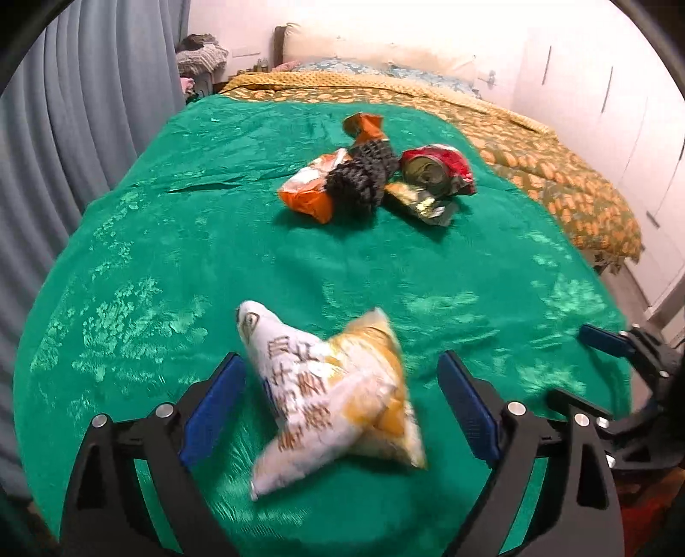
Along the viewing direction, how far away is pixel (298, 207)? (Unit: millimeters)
Estimated at 208 mm.
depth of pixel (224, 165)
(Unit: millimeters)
Depth: 297 mm.
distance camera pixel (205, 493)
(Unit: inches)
Depth: 3.3 in.
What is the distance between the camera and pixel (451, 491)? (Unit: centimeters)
It's about 9.4 cm away.
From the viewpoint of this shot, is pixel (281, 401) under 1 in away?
No.
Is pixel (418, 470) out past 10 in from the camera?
No.
